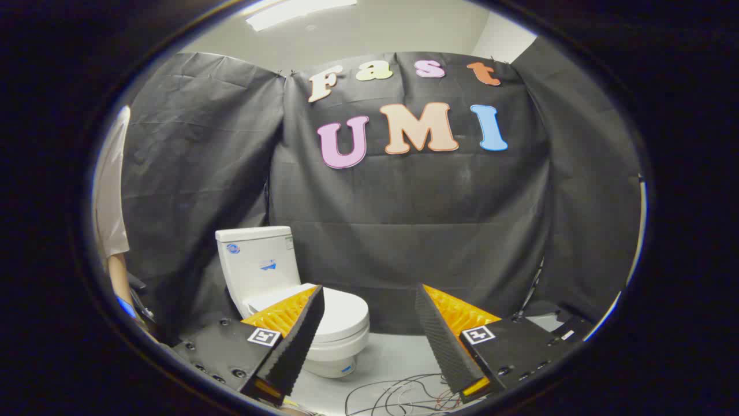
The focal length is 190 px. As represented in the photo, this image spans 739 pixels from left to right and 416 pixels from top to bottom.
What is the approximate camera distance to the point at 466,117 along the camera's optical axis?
0.73 meters

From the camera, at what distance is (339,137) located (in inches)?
34.88

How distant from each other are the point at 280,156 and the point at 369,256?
2.724 ft

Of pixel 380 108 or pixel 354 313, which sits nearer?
pixel 354 313

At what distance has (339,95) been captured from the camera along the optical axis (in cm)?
84.8

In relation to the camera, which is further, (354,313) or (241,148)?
(241,148)

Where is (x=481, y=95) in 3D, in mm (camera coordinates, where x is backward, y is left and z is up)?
(-693, -575, 742)

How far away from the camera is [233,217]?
811 millimetres

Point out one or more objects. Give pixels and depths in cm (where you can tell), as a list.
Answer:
- black cloth wall [415, 230]: 83.4 cm
- pale floor [392, 358]

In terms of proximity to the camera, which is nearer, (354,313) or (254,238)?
(354,313)

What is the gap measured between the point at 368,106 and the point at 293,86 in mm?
641

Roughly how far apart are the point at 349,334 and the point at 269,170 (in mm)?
1062

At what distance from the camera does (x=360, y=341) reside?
17.78 inches

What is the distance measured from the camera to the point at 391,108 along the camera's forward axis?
79.0 centimetres

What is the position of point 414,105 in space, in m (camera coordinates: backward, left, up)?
(-0.768, -0.198, 0.621)

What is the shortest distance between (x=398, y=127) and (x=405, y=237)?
58.8cm

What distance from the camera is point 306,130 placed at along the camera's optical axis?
3.057ft

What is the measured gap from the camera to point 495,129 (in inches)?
27.69
